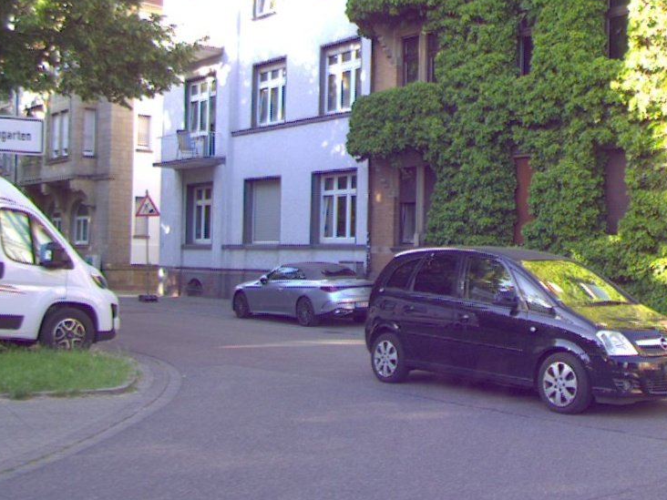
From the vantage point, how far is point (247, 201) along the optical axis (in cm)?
3022

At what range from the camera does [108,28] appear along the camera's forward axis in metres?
16.2

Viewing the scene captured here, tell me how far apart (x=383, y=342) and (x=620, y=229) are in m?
8.71

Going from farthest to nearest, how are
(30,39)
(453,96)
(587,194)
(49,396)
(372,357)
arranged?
(453,96), (587,194), (30,39), (372,357), (49,396)

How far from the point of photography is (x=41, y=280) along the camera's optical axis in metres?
12.7

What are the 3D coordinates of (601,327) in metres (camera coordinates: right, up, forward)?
(2.64, -0.73, 8.60)

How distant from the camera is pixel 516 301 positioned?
29.8ft

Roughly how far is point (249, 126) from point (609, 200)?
47.0 feet

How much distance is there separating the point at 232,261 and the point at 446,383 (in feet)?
68.8

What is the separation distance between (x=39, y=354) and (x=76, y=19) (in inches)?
316

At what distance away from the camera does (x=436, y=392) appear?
9.40m

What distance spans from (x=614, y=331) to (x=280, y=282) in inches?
541

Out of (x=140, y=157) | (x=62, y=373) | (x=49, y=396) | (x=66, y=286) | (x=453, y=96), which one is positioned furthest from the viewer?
(x=140, y=157)

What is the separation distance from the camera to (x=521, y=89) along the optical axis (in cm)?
1966

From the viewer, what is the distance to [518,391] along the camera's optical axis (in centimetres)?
947

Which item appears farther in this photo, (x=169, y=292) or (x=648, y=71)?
(x=169, y=292)

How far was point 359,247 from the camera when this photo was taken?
2518 centimetres

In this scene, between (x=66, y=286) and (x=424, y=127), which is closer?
(x=66, y=286)

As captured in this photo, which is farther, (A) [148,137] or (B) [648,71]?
(A) [148,137]

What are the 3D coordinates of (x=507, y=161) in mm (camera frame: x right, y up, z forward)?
(4152, 2007, 20947)

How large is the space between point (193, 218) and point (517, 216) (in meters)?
15.6

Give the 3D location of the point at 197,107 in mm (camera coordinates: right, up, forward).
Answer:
(-4862, 5003, 32985)

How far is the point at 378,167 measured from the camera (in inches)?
943
